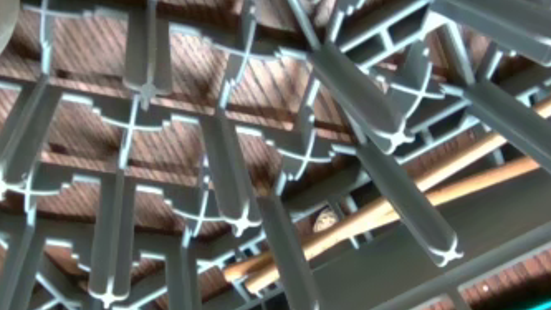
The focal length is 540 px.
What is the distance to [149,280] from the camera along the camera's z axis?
27.4 centimetres

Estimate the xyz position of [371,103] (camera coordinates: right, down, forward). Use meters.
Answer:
(0.030, -0.016, 0.178)

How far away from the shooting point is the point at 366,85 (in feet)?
0.619

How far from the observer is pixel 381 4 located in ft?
0.762

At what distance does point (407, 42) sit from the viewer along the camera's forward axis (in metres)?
0.234

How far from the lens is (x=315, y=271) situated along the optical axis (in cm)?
27.9

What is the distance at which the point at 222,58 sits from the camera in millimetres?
238

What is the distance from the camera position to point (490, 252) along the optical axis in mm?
243

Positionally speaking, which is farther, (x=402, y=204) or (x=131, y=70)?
(x=402, y=204)

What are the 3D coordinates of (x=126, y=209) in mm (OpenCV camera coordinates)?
(-62, 23, 218)

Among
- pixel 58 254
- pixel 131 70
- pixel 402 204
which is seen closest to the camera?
pixel 131 70

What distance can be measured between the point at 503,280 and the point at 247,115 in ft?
0.650

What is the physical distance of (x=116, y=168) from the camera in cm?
23.8

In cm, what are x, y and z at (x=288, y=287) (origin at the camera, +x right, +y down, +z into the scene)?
(0.5, 5.1, 20.5)

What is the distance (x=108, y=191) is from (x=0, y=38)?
8.1 centimetres

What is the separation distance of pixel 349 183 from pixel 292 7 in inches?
3.50

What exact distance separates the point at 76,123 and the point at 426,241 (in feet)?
0.510

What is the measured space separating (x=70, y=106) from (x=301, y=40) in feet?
0.343

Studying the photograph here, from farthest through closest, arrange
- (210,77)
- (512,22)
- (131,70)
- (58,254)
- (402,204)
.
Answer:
(58,254) > (210,77) > (402,204) > (512,22) > (131,70)

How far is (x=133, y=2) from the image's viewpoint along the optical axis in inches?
8.63

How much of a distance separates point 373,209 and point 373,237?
0.141 ft

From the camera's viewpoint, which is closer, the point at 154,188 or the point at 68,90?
the point at 68,90
